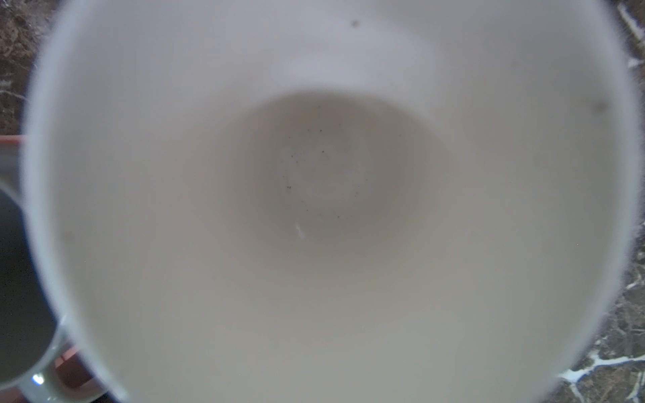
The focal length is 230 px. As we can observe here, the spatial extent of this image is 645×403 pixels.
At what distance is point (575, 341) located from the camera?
0.164ft

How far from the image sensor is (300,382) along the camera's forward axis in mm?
61

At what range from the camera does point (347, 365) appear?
6.6cm

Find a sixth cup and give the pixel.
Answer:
[331,210]

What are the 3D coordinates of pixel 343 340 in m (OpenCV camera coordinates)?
(0.007, 0.042, 0.073)

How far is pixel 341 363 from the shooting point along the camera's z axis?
0.067m

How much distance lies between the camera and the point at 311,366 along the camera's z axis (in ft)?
0.218

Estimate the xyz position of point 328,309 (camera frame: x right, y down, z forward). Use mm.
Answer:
(2, 35, 77)

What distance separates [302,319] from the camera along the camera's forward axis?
7.2cm

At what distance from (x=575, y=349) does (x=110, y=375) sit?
0.099 m

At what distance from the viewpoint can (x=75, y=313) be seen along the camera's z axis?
4.6 centimetres

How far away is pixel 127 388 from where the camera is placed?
45mm
